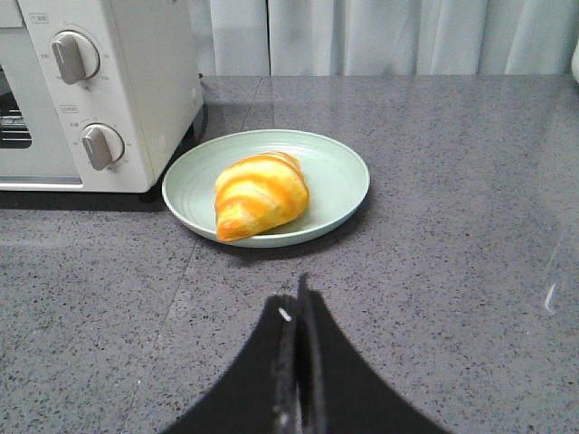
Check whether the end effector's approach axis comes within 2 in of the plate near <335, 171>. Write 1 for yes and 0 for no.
0
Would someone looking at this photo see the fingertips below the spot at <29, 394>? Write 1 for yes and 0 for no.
0.
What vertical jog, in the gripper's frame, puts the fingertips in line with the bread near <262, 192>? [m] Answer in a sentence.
The TCP, moving up or down in the end effector's frame to center on the bread near <262, 192>, needs to go 0.042 m down.
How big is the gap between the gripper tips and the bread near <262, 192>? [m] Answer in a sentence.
From the end effector fingertips to the bread near <262, 192> it is 0.242 m.
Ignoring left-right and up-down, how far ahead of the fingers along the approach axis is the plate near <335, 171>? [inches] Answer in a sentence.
Only counting the approach direction, the plate near <335, 171> is forward of the fingertip plane by 13.6 in.
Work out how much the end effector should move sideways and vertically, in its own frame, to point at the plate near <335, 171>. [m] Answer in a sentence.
In gripper coordinates, pointing the fingers straight at the plate near <335, 171> calls for a shift of 0.044 m right and 0.057 m down.
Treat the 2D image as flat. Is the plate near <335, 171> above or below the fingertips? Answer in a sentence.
The plate near <335, 171> appears above the fingertips in the 2D image.
